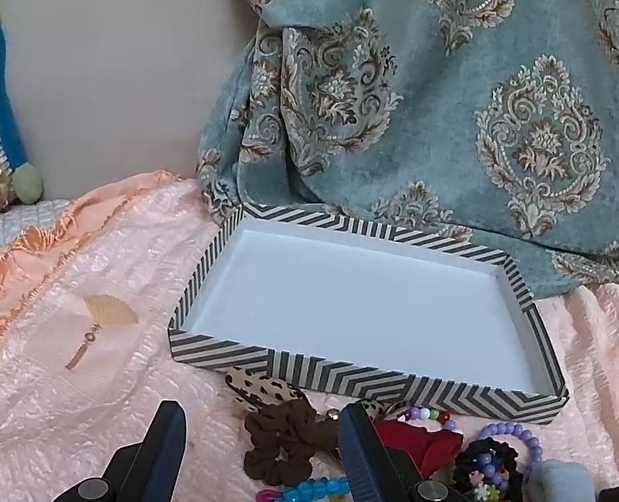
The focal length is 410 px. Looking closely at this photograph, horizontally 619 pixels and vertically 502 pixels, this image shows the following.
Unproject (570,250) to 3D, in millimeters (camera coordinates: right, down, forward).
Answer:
(384, -17, 512)

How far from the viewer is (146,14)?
0.522m

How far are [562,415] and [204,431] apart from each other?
307 mm

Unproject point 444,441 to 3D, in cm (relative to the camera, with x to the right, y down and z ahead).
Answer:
(8.9, 11.7, 23.0)

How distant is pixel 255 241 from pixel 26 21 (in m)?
0.610

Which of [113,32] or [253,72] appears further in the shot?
[113,32]

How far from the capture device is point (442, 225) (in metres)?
0.515

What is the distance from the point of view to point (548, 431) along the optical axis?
279 millimetres

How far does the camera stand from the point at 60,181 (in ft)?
2.124

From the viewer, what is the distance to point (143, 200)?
1.732ft

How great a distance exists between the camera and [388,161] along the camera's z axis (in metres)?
0.529

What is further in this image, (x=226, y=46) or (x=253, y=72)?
(x=226, y=46)

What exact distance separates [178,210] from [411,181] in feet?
1.017

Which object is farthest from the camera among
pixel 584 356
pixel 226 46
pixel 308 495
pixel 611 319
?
pixel 226 46

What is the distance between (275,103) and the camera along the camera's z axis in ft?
1.631

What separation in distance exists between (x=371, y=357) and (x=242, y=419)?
4.89 inches

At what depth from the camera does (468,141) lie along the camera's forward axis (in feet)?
1.661

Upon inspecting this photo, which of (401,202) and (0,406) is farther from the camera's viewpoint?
(401,202)

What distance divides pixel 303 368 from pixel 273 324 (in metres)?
0.082

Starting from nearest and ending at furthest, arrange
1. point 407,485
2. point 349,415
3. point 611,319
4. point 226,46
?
point 407,485 < point 349,415 < point 611,319 < point 226,46

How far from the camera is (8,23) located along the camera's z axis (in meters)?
0.521

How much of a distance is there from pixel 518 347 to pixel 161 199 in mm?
472

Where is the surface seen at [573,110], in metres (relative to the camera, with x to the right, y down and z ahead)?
(0.383, -0.218, 0.477)
